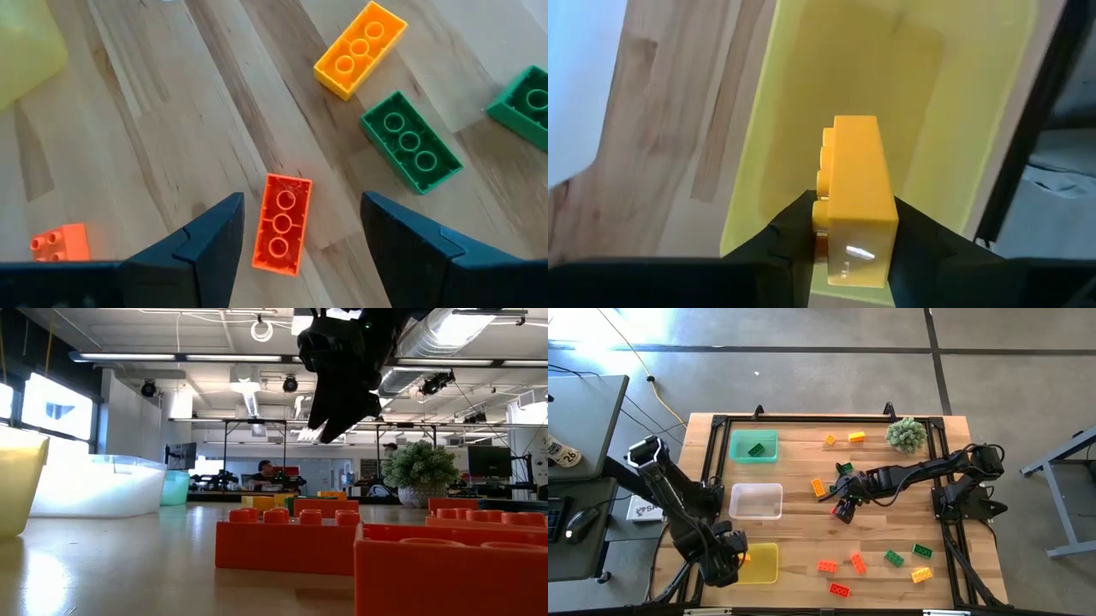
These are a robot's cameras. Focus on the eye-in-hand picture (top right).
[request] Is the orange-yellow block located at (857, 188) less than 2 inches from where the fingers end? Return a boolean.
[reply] True
